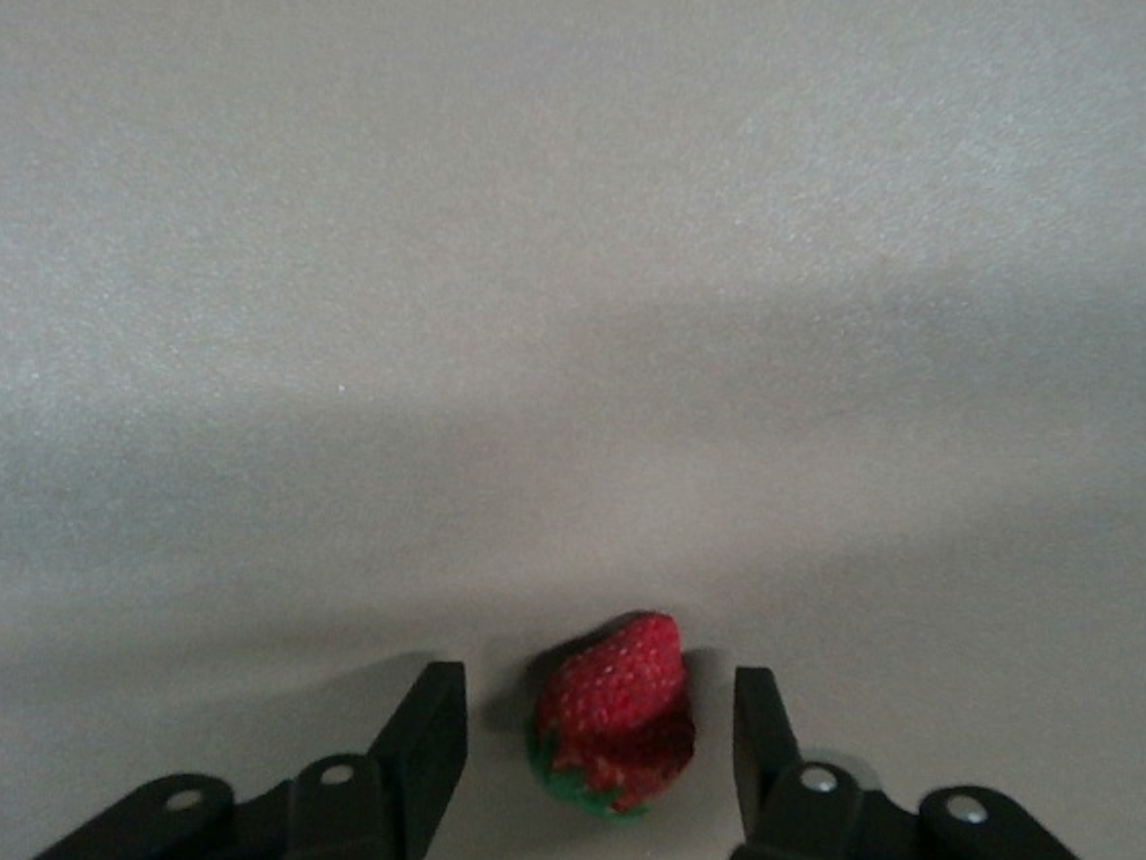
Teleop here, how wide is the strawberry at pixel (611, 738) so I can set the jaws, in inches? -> 1.3
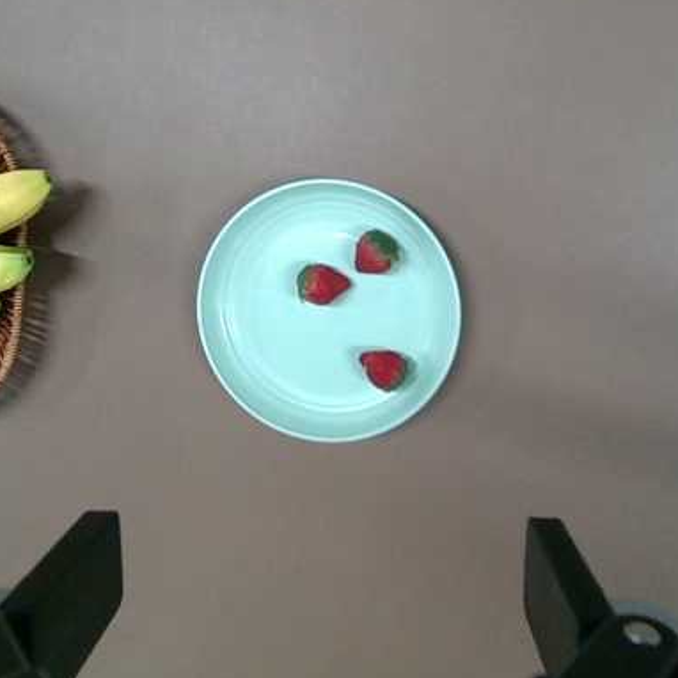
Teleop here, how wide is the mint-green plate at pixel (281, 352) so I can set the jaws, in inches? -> 7.8
